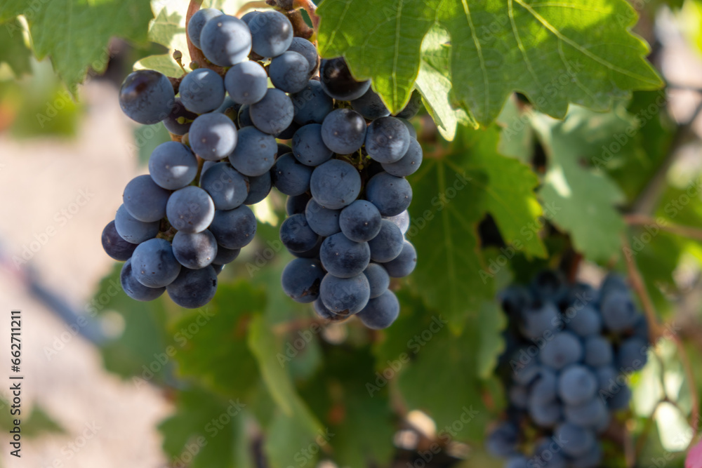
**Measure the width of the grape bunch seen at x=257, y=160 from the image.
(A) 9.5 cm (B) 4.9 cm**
A

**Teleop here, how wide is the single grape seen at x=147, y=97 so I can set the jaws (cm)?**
1.5 cm.

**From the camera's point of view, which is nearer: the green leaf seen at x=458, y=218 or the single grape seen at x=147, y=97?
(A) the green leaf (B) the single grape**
B

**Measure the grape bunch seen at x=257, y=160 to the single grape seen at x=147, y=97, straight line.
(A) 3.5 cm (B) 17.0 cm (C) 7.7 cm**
A

